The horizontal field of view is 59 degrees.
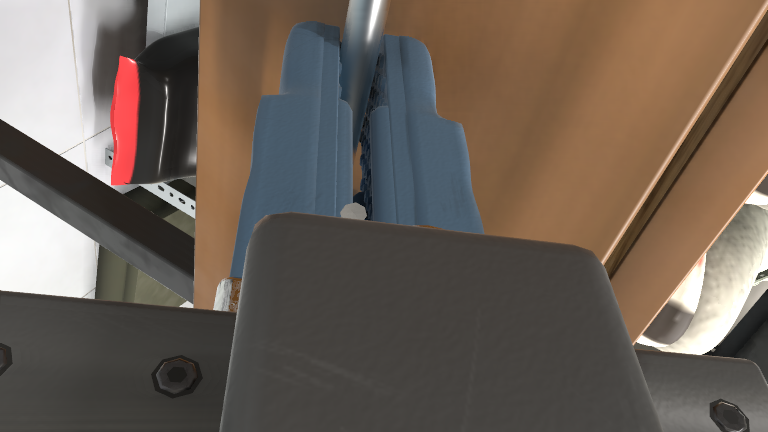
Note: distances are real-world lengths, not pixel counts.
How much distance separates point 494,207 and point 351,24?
67mm

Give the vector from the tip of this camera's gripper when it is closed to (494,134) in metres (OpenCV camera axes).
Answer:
(0.034, 0.010, 0.011)

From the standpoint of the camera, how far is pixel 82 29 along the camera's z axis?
1.095m

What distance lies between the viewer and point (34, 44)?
1.026 metres

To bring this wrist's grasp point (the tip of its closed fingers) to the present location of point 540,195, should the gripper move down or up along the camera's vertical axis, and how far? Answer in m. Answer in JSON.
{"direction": "down", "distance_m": 0.025}

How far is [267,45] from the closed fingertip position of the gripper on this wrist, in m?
0.044

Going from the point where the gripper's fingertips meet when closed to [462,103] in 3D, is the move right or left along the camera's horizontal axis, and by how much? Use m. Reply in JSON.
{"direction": "right", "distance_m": 0.027}

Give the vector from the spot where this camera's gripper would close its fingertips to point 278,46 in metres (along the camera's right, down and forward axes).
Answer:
(-0.021, -0.016, 0.031)

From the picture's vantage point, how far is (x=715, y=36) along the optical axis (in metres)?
0.130

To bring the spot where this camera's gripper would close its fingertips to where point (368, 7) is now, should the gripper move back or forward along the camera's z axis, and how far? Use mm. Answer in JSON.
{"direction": "back", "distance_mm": 25}

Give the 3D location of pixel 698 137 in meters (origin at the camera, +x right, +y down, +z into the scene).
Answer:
(0.084, -0.021, 0.182)

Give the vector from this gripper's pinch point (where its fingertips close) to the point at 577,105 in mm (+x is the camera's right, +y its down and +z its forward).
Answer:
(51, 6, -3)

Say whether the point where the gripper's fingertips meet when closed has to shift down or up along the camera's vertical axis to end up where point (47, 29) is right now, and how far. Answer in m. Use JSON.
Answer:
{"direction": "up", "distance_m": 0.253}

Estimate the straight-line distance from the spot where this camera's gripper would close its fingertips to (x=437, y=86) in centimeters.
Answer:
2.4

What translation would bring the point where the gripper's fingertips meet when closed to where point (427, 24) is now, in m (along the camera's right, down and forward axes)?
(0.018, -0.015, 0.004)

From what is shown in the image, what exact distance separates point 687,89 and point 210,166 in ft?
0.495

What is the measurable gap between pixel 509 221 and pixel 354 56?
0.066m

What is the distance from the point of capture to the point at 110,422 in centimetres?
6.3

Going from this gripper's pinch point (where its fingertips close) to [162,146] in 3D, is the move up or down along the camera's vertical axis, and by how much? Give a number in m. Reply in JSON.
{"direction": "up", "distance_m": 0.083}

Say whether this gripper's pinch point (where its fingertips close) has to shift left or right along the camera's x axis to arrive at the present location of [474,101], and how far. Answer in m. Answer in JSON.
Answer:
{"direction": "right", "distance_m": 0.029}
